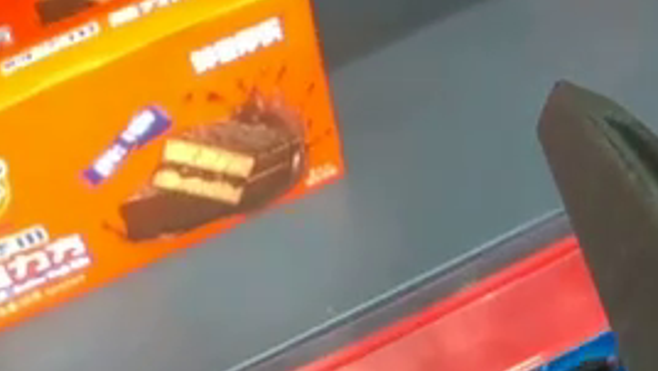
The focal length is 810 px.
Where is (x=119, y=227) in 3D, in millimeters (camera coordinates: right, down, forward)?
(-83, 17, 311)

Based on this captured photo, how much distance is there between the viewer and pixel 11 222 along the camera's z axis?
0.941 ft

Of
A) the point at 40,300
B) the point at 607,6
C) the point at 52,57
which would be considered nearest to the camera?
the point at 52,57

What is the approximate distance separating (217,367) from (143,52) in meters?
0.117

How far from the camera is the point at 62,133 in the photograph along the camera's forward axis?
27.3 centimetres

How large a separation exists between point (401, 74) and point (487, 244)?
4.33 inches

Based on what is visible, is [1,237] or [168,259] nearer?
[1,237]

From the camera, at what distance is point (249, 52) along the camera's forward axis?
0.946ft

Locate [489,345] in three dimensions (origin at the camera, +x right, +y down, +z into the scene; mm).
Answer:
(56, 58, 313)

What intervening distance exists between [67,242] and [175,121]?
66 mm

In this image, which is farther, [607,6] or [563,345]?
[607,6]

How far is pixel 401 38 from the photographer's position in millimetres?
416

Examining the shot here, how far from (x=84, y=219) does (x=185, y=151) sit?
0.048 metres

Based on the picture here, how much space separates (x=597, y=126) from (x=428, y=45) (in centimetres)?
29.8

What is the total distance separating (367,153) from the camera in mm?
361

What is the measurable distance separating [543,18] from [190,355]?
0.775 feet

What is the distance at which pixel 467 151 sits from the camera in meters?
0.353

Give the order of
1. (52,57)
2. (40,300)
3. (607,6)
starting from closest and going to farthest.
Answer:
(52,57) < (40,300) < (607,6)

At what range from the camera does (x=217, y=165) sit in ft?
1.033

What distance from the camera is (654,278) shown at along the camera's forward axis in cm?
10.5

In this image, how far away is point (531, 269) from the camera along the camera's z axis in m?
0.313

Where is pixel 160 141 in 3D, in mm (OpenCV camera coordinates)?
(-62, -17, 294)
